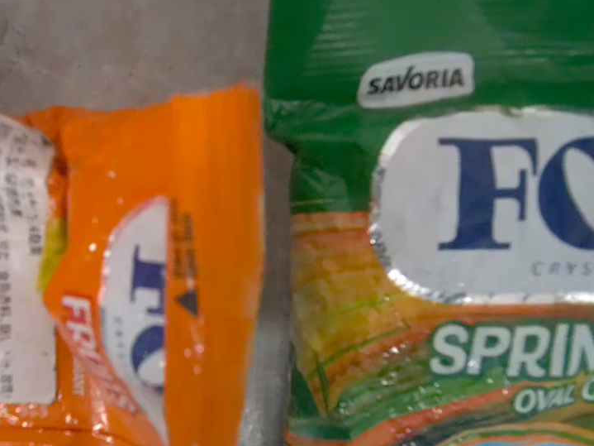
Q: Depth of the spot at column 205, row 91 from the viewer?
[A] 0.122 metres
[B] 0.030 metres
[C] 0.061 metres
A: A
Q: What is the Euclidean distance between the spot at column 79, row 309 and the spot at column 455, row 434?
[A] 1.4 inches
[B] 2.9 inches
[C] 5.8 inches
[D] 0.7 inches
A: B
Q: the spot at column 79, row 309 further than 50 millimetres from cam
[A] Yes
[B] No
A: A
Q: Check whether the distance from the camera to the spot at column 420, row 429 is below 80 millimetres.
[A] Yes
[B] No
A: B
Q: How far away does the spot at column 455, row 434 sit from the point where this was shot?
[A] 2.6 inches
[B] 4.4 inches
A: B
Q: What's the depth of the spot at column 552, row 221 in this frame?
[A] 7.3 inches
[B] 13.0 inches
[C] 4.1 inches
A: C
